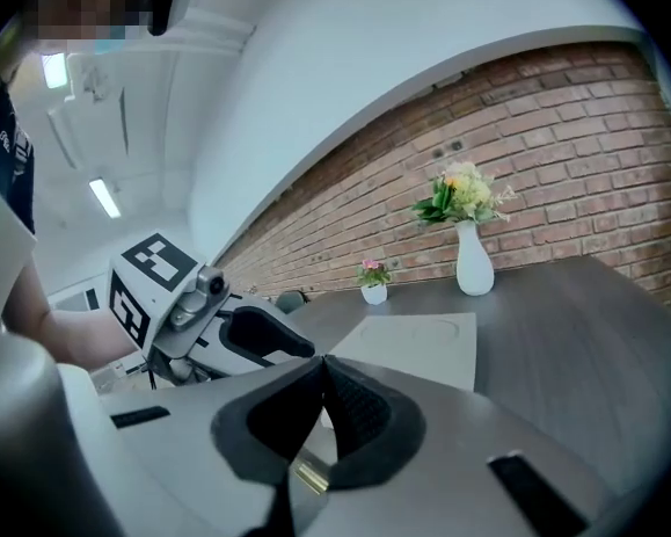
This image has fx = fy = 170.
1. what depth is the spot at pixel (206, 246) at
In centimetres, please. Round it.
231 cm
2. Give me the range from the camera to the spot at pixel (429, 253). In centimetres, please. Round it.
62 cm
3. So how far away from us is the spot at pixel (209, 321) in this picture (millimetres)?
129 mm
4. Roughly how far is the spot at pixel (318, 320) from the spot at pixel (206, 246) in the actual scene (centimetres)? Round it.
260 cm
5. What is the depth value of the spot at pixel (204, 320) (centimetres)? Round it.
13 cm
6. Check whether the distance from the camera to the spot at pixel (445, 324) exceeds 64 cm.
Nope
